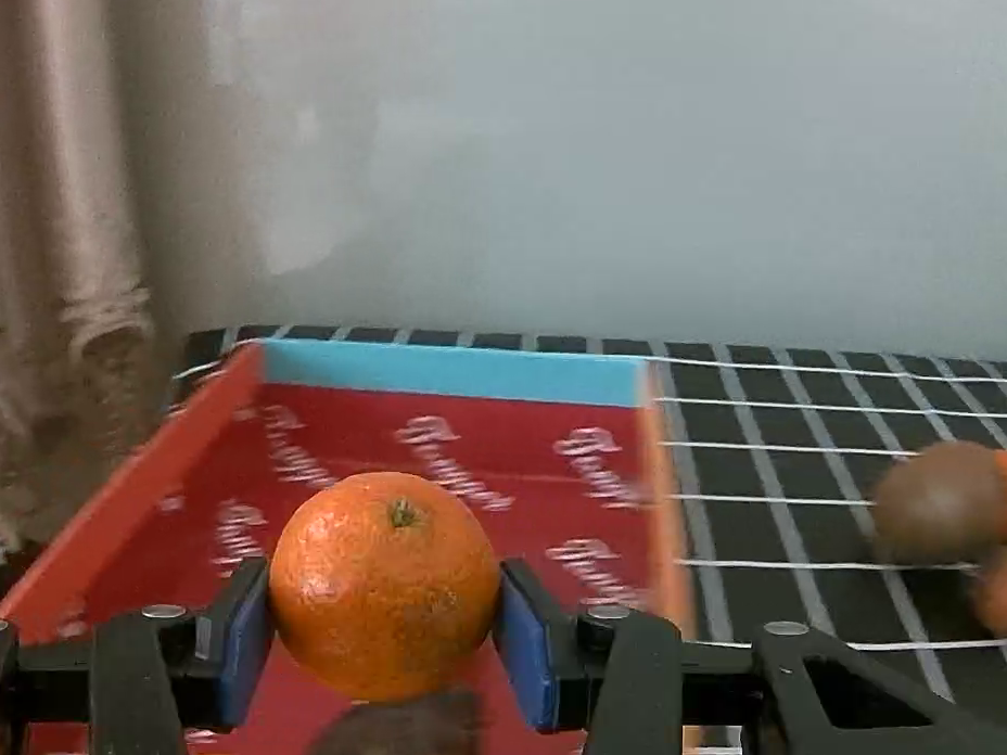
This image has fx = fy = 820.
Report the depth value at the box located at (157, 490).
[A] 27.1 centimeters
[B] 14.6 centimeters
[A] 27.1 centimeters
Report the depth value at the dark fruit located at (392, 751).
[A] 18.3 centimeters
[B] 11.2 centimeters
[A] 18.3 centimeters
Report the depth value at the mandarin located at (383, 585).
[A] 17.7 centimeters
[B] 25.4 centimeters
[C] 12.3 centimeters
[C] 12.3 centimeters
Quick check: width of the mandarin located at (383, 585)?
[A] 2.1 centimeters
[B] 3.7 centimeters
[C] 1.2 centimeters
[B] 3.7 centimeters
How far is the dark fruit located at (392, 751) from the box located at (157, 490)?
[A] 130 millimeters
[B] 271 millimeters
[A] 130 millimeters
